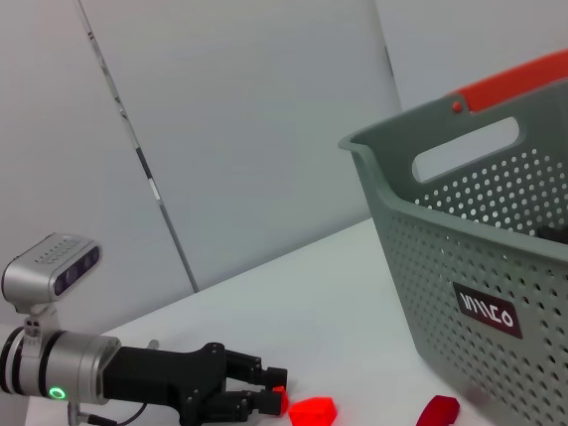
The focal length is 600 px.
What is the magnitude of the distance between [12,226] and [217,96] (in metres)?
0.319

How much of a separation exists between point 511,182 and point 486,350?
0.738 feet

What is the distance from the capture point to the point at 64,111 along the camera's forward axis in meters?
0.788

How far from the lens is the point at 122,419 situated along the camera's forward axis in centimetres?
59.3

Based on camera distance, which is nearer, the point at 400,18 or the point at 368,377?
the point at 368,377

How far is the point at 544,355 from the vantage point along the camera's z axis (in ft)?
1.015

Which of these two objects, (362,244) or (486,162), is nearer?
(486,162)

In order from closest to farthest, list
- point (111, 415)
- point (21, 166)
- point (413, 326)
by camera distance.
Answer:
point (413, 326), point (111, 415), point (21, 166)

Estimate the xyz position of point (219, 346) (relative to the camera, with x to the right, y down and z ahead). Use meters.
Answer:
(-0.057, 0.118, 0.535)

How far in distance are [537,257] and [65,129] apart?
66.7cm

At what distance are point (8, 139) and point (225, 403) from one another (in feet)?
1.595

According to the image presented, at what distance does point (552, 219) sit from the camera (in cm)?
55.7

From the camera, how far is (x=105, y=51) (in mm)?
785

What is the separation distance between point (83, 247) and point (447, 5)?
0.498 meters

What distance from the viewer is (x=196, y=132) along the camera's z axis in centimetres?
83.6

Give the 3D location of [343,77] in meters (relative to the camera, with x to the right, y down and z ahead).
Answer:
(0.086, -0.196, 0.870)

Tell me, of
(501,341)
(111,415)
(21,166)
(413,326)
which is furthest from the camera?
(21,166)

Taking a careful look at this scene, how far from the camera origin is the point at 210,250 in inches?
34.61

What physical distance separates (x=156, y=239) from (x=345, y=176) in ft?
0.957

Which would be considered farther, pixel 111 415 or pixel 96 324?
pixel 96 324

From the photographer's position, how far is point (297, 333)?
24.94 inches

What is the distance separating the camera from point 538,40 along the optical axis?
1.993 ft

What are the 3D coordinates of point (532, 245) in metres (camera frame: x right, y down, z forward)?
(0.114, 0.015, 0.273)
